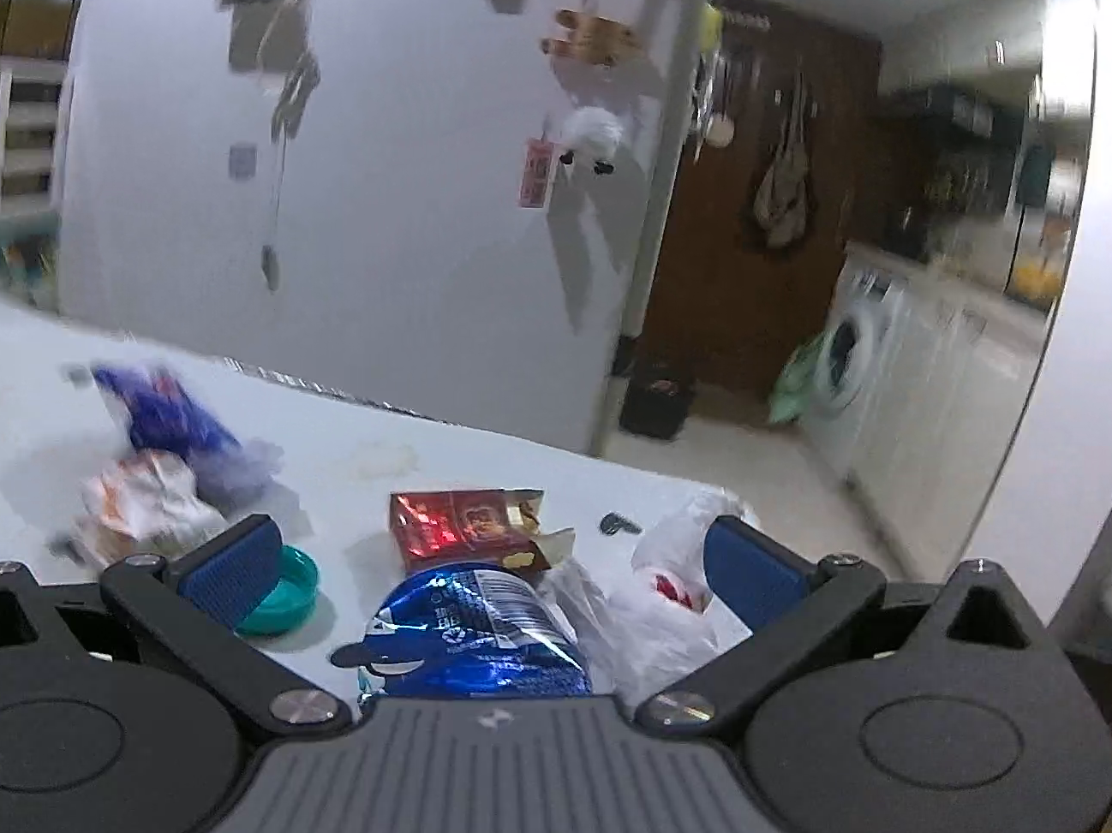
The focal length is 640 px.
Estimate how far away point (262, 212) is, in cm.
102.3
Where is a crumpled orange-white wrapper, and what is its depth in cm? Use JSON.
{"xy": [144, 506], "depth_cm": 26.7}
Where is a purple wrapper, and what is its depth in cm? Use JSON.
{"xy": [170, 420], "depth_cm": 32.0}
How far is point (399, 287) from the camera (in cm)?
101.9
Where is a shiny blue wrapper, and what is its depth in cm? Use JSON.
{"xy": [474, 639], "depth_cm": 20.6}
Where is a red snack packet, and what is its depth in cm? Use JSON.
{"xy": [465, 523], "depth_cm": 32.7}
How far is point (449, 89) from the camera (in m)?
0.91
